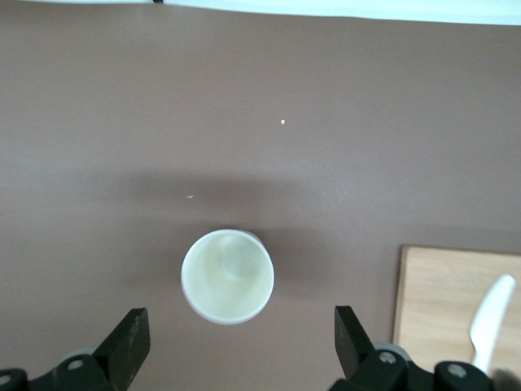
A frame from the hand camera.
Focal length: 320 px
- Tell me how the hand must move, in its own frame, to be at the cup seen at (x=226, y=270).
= left by 2.6 cm, down by 3.9 cm and forward by 16.9 cm
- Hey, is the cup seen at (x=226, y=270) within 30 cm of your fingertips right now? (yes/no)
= yes
